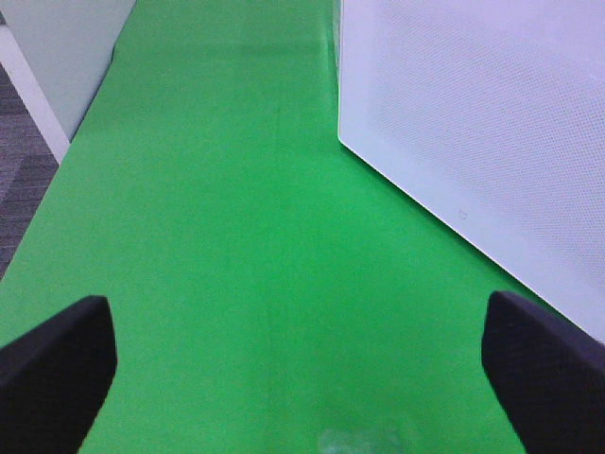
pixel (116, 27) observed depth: 0.787 metres
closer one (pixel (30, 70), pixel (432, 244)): pixel (432, 244)
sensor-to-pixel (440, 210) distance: 0.453 metres
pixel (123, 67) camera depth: 0.727 metres
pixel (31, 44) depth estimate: 0.552 metres
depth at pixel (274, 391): 0.357 metres
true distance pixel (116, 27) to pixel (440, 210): 0.631 metres
